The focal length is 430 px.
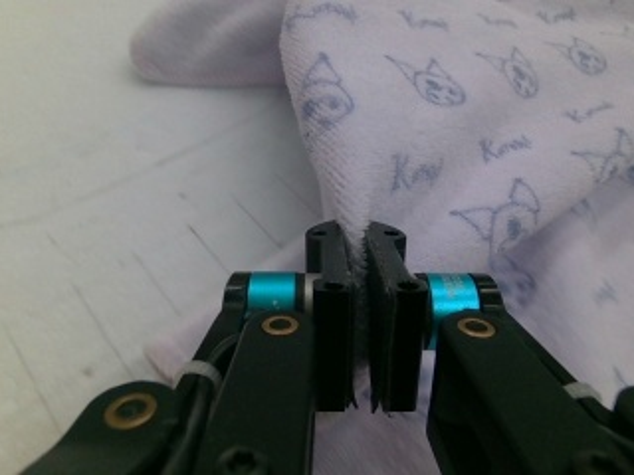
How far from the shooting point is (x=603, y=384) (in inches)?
4.47

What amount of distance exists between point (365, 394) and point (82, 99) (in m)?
0.162

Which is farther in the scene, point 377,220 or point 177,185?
point 177,185

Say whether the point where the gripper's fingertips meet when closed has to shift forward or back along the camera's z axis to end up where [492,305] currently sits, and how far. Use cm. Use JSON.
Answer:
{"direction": "back", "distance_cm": 3.2}

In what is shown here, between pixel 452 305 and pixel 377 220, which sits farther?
pixel 377 220

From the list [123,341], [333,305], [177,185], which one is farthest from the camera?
[177,185]

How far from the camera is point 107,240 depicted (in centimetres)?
13.9

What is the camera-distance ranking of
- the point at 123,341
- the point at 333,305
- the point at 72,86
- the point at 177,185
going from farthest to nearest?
the point at 72,86 → the point at 177,185 → the point at 123,341 → the point at 333,305

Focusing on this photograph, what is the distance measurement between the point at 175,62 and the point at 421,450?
174mm

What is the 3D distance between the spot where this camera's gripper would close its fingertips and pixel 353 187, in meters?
0.022

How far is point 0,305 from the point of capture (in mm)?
121

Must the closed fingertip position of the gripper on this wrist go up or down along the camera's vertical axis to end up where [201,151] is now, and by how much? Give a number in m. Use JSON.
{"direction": "up", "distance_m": 0.041}

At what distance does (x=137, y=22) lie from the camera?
21.3 cm

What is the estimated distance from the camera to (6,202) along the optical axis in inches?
5.57

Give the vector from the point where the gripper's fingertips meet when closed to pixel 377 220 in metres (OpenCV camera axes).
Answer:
(0.010, -0.012, 0.012)

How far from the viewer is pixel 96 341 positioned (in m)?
0.119

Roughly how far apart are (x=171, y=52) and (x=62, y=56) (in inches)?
2.11

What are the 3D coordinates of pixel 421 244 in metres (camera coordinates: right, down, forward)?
(0.031, 0.002, 0.130)

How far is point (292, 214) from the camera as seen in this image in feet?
0.509

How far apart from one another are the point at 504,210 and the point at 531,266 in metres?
0.024

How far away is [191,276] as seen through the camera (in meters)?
0.135

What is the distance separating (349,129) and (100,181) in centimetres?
9.2

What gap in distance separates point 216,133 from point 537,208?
0.122m

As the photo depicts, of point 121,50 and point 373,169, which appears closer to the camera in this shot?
point 373,169

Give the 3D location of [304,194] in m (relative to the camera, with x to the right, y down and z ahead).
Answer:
(-0.005, -0.016, 0.162)

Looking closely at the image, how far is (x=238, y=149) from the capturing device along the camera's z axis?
171 mm

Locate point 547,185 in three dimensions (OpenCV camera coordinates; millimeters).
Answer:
(79, -18, 147)
